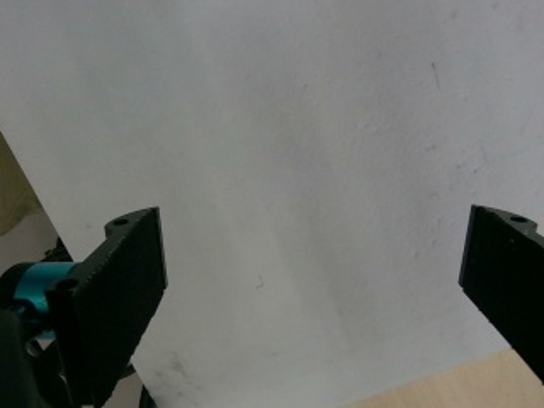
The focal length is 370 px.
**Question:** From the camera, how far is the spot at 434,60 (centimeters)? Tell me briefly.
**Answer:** 20 cm from the camera.

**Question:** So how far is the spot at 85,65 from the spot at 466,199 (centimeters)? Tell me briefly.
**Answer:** roughly 23 cm

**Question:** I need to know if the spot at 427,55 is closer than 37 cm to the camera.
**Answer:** Yes.

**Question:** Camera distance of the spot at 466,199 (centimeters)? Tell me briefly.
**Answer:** Roughly 21 cm from the viewpoint.

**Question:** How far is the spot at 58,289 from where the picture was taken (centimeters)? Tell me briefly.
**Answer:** 6 cm.

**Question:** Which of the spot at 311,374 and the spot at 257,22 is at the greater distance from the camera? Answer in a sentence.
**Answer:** The spot at 311,374 is further.

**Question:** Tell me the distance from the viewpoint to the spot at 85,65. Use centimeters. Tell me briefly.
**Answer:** 20 cm or so.

